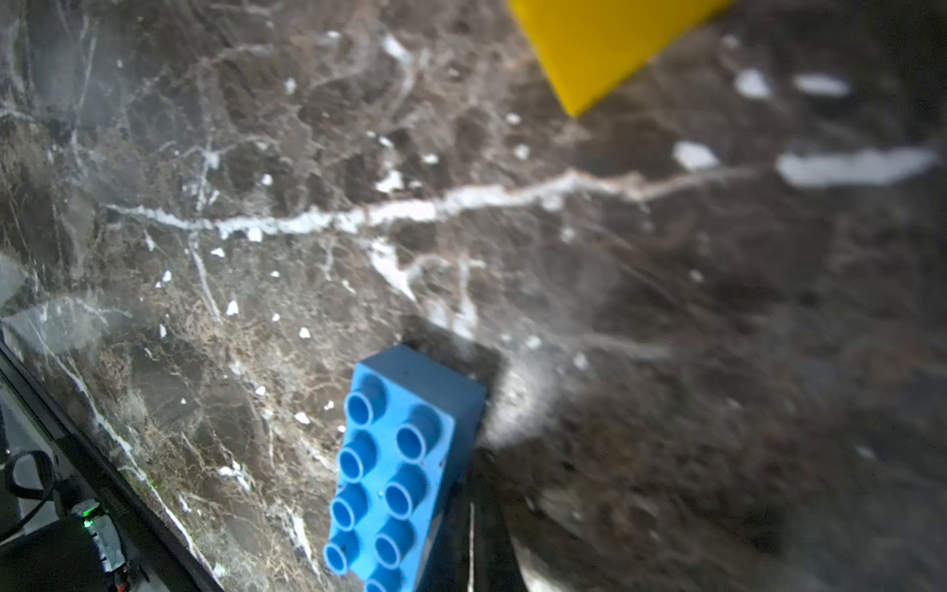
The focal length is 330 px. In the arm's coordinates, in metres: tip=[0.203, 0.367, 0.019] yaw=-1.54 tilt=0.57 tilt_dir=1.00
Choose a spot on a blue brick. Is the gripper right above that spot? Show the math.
Blue brick: at (412, 403)
Where the gripper would land: (471, 493)
Error right in the picture ≈ -0.009 m
Error up in the picture ≈ 0.029 m
Picture right, in the arm's axes = (cos(yaw), sin(yaw)) = (cos(-1.54), sin(-1.54)) = (0.031, -1.000)
Picture up, in the arm's axes = (-sin(yaw), cos(yaw)) = (1.000, 0.031)
Move = error right · picture right + error up · picture up = -0.009 · (0.031, -1.000) + 0.029 · (1.000, 0.031) = (0.029, 0.010) m
Target = tip + move = (0.203, 0.367) + (0.029, 0.010) = (0.232, 0.377) m
Distance to move = √(0.029² + 0.010²) = 0.031 m
Lined up (within 0.02 m)? 0.031 ≥ 0.02, so no
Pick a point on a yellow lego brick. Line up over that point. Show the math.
Yellow lego brick: at (603, 50)
Where the gripper would land: (471, 493)
Error right in the picture ≈ 0.031 m
Error up in the picture ≈ 0.095 m
Picture right, in the arm's axes = (cos(yaw), sin(yaw)) = (cos(-1.54), sin(-1.54)) = (0.031, -1.000)
Picture up, in the arm's axes = (-sin(yaw), cos(yaw)) = (1.000, 0.031)
Move = error right · picture right + error up · picture up = 0.031 · (0.031, -1.000) + 0.095 · (1.000, 0.031) = (0.096, -0.028) m
Target = tip + move = (0.203, 0.367) + (0.096, -0.028) = (0.299, 0.339) m
Distance to move = √(0.096² + (-0.028)²) = 0.100 m
Lined up before the move (within 0.02 m)? 0.100 ≥ 0.02, so no
